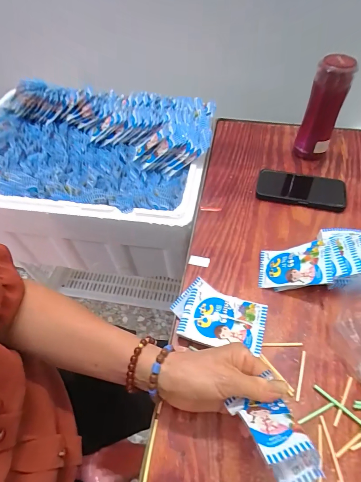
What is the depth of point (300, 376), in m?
0.351
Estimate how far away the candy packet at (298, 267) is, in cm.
42.7
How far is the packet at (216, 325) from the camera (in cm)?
38.2
